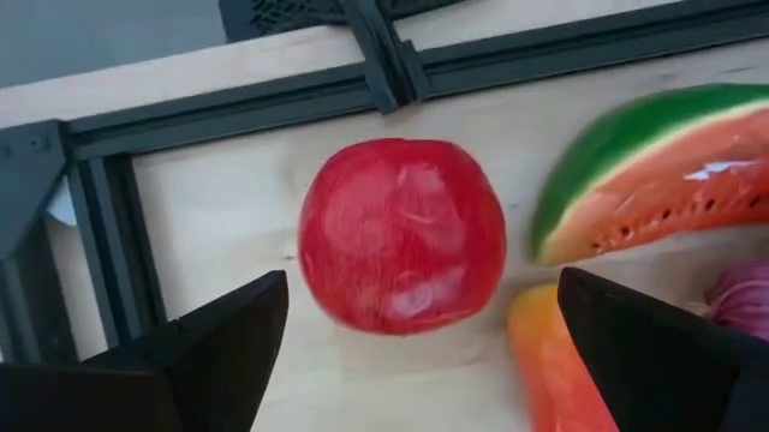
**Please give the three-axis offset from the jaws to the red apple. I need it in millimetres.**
5 mm to the left / 6 mm up / 24 mm forward

